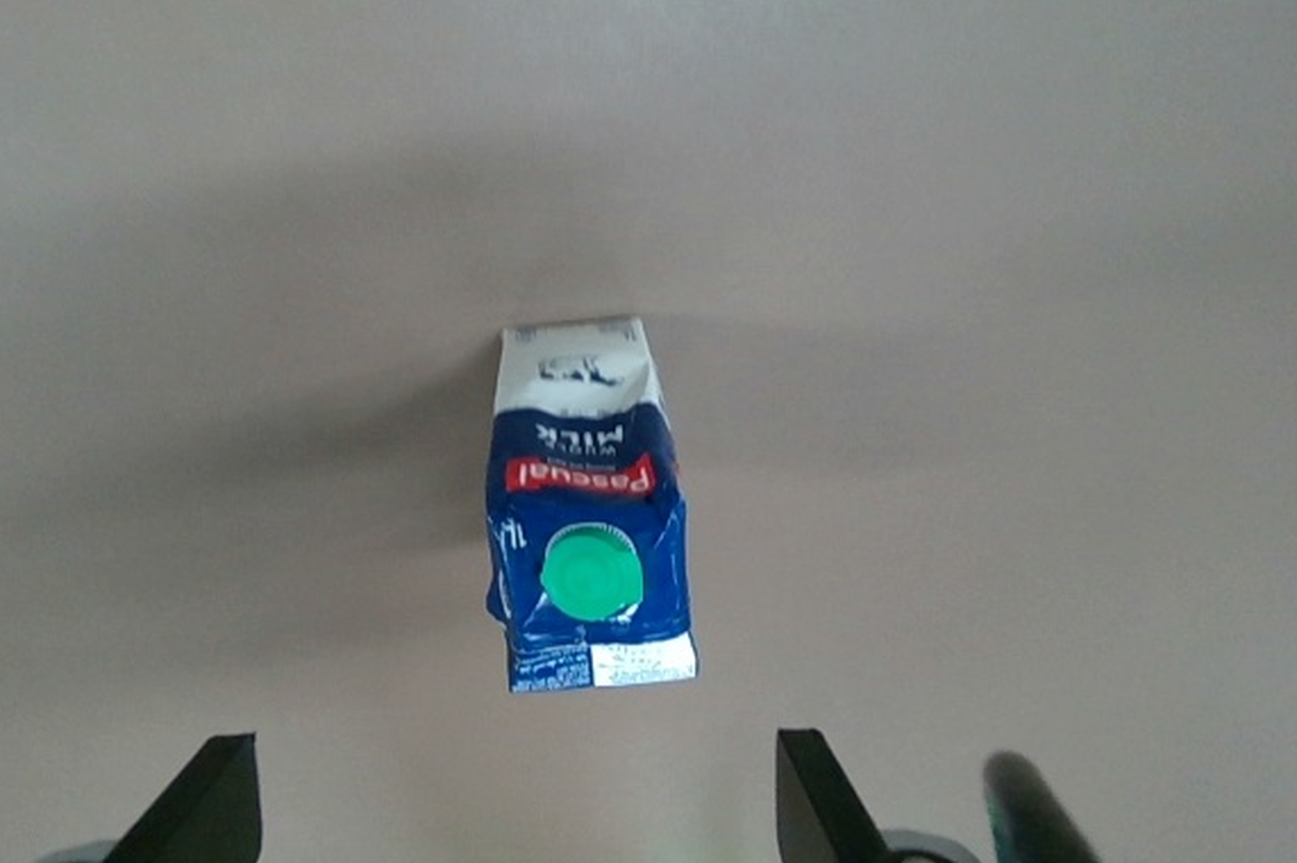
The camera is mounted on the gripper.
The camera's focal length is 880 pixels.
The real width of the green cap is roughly 3 centimeters.
